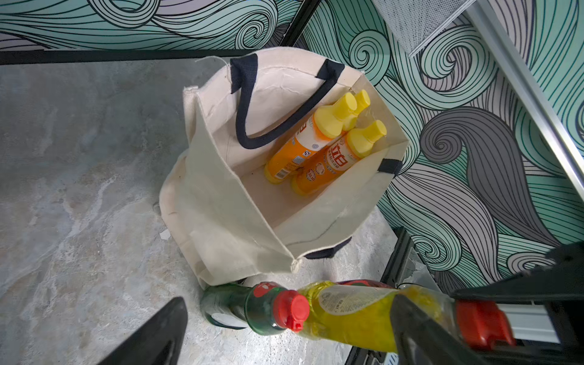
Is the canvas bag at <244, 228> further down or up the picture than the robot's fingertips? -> up
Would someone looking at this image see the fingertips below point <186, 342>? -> no
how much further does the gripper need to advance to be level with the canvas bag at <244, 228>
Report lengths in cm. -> 7.2
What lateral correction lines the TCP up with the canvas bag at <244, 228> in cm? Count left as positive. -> 3.6
